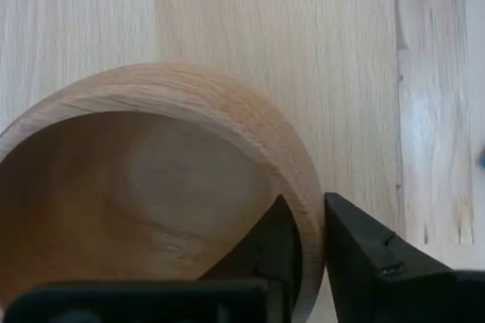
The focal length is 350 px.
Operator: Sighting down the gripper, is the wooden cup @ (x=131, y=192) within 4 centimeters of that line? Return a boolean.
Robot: False
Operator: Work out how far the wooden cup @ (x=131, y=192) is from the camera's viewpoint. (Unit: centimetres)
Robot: 13.2
